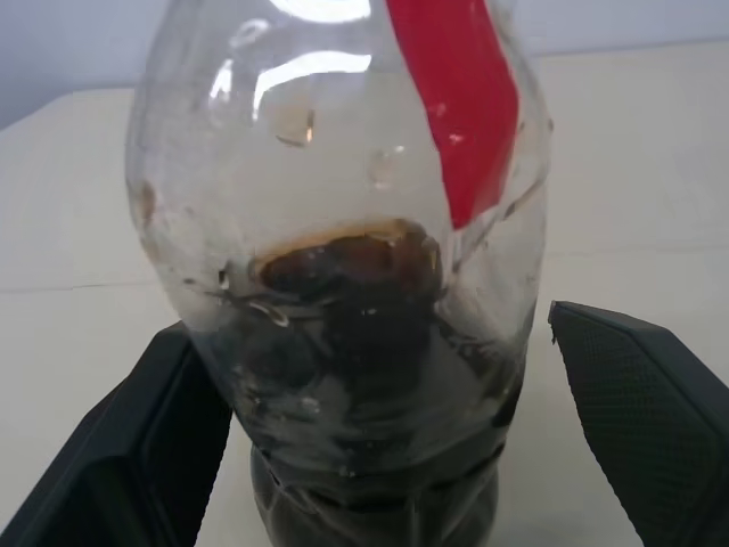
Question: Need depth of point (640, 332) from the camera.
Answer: approx. 2.9 inches

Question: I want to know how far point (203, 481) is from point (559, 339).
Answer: approx. 2.9 inches

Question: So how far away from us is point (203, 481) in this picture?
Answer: approx. 2.8 inches

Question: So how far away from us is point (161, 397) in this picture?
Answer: approx. 2.5 inches

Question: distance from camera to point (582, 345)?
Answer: approx. 3.4 inches

